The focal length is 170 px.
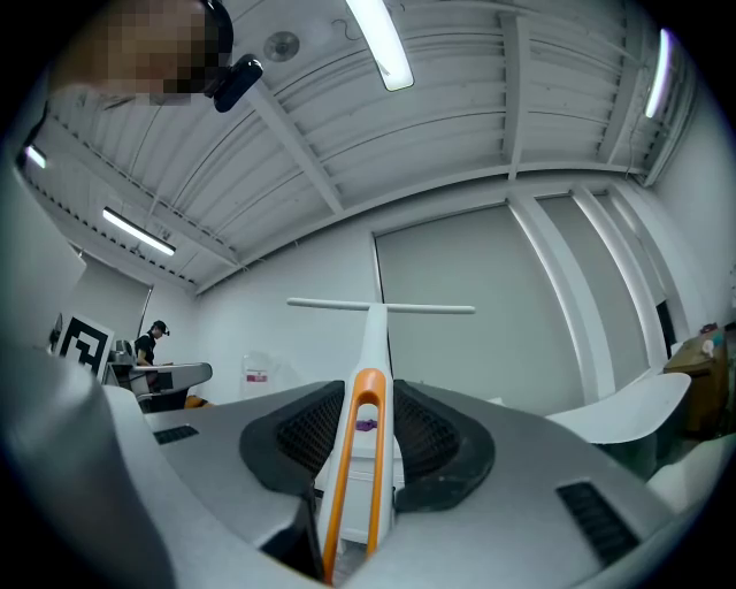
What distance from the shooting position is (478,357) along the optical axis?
3.584 feet

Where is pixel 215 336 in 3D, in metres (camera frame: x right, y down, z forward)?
(-2.371, 0.647, 2.146)

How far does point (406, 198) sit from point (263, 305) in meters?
2.028

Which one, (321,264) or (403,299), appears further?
(321,264)

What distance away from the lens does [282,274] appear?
6.462 ft

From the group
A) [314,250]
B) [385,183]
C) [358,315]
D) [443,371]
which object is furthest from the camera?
[314,250]

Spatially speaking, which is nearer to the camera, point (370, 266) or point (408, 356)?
point (408, 356)

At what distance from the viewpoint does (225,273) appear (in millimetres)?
2351

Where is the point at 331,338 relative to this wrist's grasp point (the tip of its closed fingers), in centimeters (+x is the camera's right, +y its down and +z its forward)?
(-29.8, 31.2, 129.4)

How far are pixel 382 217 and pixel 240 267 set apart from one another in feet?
7.158

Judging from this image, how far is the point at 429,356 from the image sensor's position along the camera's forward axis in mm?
1222

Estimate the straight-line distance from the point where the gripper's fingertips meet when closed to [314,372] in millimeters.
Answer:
1440

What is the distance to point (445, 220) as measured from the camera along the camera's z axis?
5.268 feet

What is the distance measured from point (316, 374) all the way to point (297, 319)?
57.7 centimetres

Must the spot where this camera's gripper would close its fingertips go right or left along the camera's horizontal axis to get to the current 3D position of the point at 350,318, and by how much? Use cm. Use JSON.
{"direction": "left", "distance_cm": 14.4}

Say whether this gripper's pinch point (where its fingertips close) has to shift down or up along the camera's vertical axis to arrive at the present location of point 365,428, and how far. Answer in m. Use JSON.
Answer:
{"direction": "down", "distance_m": 0.771}

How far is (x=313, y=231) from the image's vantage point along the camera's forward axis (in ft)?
6.726

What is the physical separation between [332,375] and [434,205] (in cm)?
178.4

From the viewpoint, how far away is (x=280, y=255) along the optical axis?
213.5 centimetres

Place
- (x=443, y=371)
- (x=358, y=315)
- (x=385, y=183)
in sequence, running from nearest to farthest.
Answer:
(x=443, y=371) < (x=358, y=315) < (x=385, y=183)

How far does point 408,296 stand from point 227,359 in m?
2.406

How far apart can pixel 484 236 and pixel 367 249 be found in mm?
1118

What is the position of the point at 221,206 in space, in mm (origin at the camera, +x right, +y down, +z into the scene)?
(-1687, -1014, 1511)

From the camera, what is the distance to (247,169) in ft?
4.071

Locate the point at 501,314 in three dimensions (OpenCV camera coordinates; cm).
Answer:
(101.5, 15.1, 113.0)

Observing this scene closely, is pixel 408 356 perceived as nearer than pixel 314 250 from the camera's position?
Yes

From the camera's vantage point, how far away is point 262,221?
1834mm
